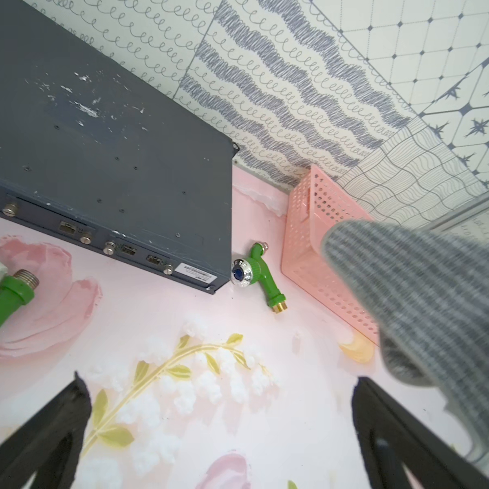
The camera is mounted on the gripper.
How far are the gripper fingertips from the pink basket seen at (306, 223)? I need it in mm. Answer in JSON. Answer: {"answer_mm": 421}
